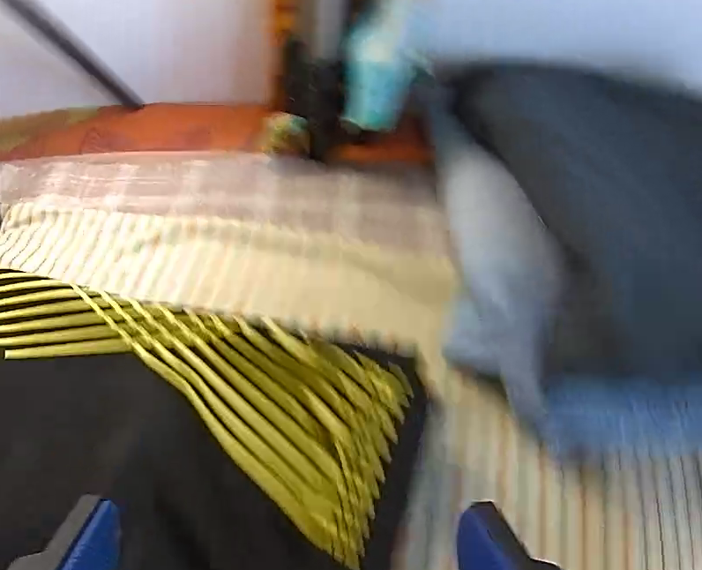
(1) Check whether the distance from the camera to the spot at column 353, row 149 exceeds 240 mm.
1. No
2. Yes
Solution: 2
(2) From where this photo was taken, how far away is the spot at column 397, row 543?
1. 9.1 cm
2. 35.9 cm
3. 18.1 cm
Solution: 3
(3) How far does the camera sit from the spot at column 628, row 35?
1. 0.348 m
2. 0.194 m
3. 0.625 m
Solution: 1
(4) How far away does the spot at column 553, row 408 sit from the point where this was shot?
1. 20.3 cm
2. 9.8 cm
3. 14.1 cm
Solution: 1
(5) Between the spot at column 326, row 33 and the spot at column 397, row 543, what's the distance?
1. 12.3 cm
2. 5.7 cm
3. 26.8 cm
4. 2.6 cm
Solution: 3
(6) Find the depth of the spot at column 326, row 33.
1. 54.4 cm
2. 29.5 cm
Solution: 2
